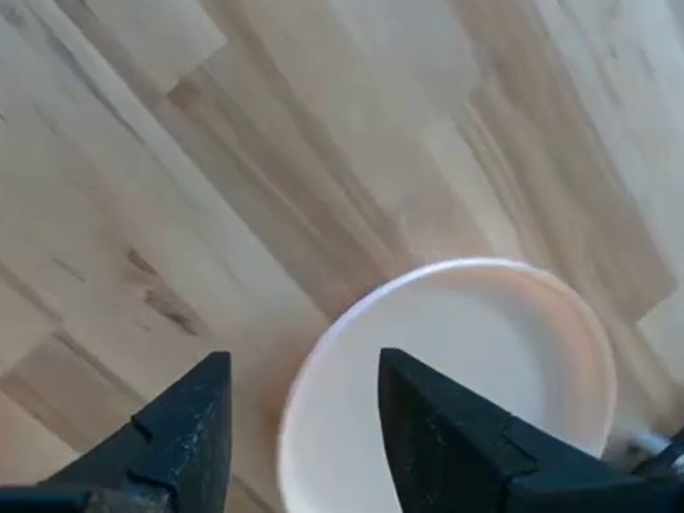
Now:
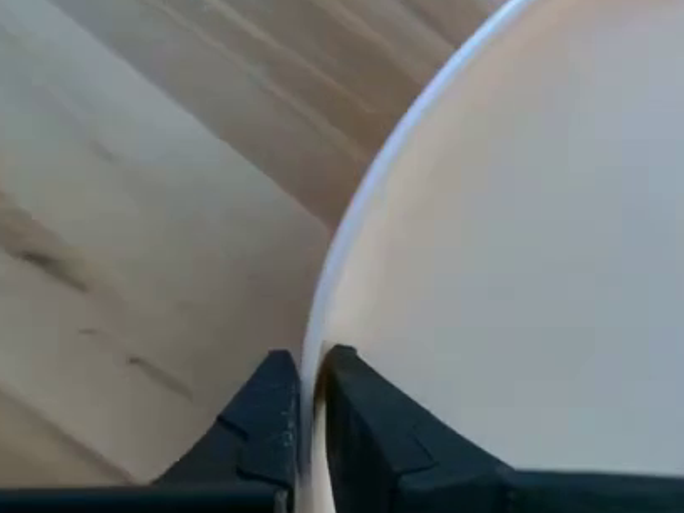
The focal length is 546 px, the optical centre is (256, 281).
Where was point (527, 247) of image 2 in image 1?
[407, 341]
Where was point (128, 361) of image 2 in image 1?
hidden
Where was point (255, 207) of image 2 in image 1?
[297, 307]
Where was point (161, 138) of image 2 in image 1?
[261, 269]
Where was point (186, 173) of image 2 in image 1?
[268, 287]
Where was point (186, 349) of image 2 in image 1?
[245, 373]
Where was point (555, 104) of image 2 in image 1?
[427, 287]
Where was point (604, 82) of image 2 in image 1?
[444, 281]
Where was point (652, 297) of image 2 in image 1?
[447, 365]
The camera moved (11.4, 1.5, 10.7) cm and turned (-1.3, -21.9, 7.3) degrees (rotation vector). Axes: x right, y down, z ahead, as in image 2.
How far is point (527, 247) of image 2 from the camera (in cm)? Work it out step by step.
In image 1: (407, 341)
Lens distortion: small
With the camera's turn undone = (407, 341) rotated by (1.3, 21.9, -7.3) degrees = (679, 301)
Disparity in x = 679 − 527 = 152 px
Pixels from centre = 679 − 256 = 423 px
Depth = (focal length × move right − pixels from centre × move ahead) ÷ disparity = (546 × 11.4 − 423 × 10.7) ÷ 152 = (6224.4 − 4526.1) ÷ 152 = 1698.3 ÷ 152 = 11.2 cm
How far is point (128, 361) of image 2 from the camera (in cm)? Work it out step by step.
In image 1: hidden, so can't triangulate
Depth ≈ 14.0 cm
